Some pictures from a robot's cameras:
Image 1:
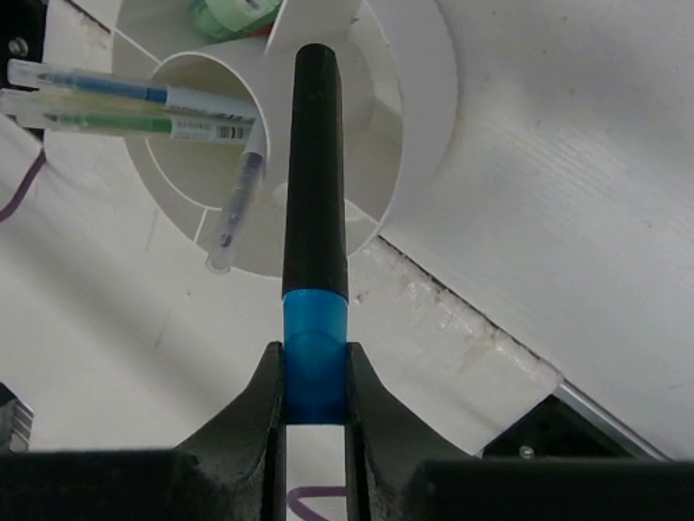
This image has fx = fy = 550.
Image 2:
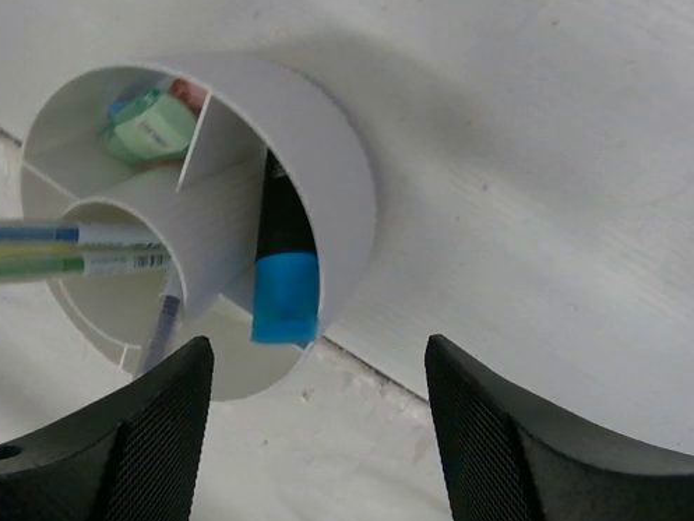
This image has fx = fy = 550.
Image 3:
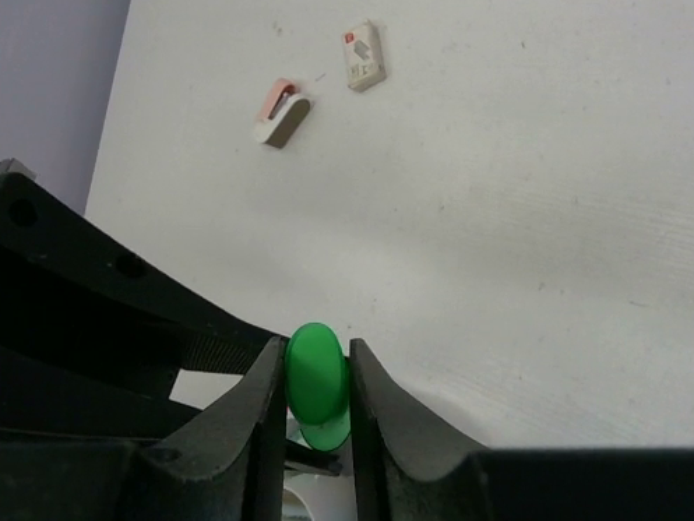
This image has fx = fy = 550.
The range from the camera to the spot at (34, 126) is 28.8 in.
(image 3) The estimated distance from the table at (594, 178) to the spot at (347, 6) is 11.4 in.
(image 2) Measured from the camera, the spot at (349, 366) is 12.8 in away.
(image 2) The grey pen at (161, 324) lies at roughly 7.4 in from the camera.
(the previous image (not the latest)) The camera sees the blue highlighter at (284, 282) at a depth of 8.1 in.
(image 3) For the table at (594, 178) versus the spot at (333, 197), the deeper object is the spot at (333, 197).
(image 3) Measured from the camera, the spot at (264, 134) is 21.3 in away.
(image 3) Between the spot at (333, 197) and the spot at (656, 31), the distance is 11.0 in.
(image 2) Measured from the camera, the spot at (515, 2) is 9.0 in away.
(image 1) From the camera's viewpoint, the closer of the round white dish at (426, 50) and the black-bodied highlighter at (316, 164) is the black-bodied highlighter.
